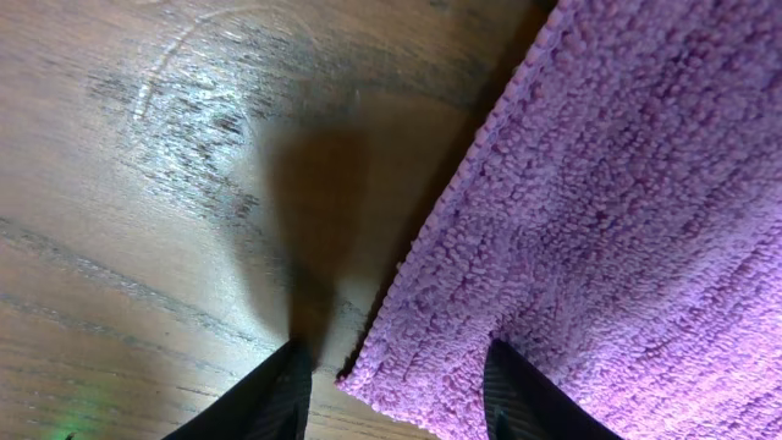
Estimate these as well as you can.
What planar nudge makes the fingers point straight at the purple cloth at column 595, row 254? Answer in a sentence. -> Depth aside, aligning with the purple cloth needs a move of 4.4 cm to the right and 2.8 cm up.
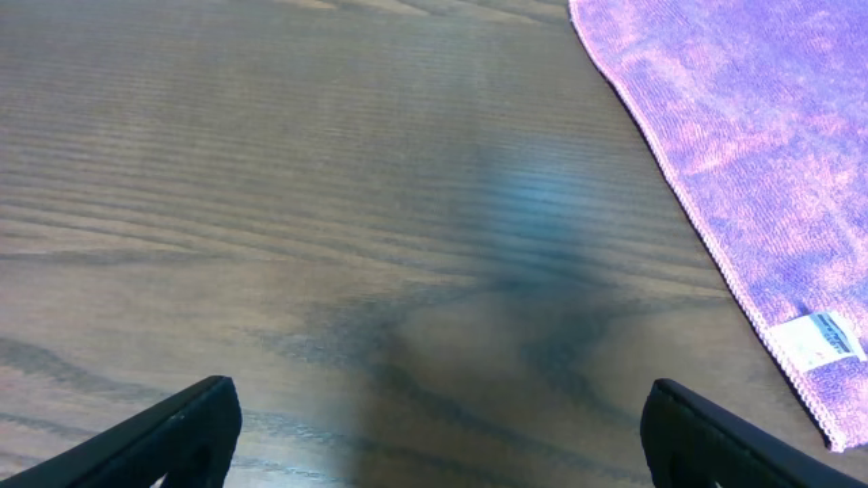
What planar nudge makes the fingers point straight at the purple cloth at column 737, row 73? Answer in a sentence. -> Depth aside, aligning with the purple cloth needs a move of 18.7 cm to the right and 4.8 cm up.
